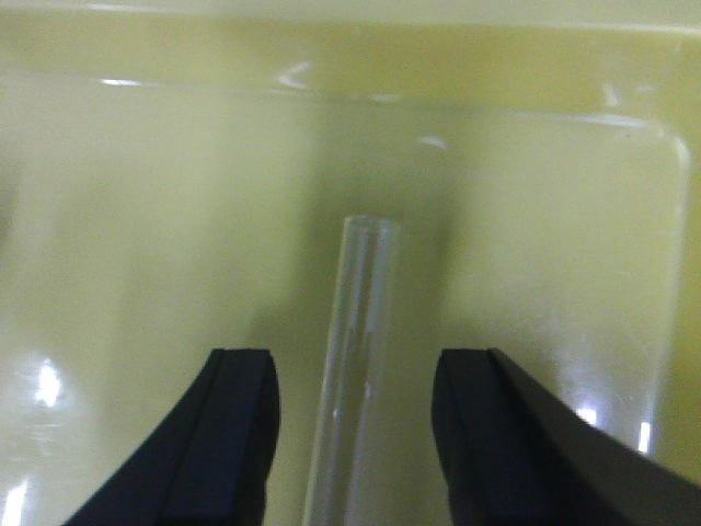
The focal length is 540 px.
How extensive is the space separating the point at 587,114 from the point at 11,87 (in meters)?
0.195

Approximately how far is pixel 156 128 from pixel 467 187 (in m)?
0.101

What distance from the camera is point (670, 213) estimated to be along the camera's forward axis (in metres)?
0.155

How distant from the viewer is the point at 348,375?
0.495ft

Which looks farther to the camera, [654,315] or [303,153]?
[303,153]

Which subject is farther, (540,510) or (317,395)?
(317,395)

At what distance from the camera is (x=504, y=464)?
0.254 ft

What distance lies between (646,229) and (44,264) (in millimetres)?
180

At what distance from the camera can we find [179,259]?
6.84 inches

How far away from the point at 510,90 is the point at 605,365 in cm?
8.2

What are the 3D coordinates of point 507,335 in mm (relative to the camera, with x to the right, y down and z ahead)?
(44, 26, 156)

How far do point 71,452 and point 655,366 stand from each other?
167 mm

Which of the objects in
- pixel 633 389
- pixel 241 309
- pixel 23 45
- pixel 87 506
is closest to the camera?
pixel 87 506

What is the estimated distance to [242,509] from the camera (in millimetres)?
75

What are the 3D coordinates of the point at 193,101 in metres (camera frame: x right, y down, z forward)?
(-0.054, -0.049, 0.185)

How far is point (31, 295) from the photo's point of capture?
6.65 inches

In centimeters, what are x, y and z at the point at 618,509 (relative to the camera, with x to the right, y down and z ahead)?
(2.9, 2.9, 6.0)

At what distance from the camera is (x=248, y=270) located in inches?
6.85

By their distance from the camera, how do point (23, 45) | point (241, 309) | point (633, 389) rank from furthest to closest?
point (23, 45) → point (241, 309) → point (633, 389)

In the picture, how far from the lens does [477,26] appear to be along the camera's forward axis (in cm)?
14.7

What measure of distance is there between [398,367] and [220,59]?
0.375 feet

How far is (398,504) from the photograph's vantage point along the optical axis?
0.153 m

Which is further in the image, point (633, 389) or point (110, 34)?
point (110, 34)
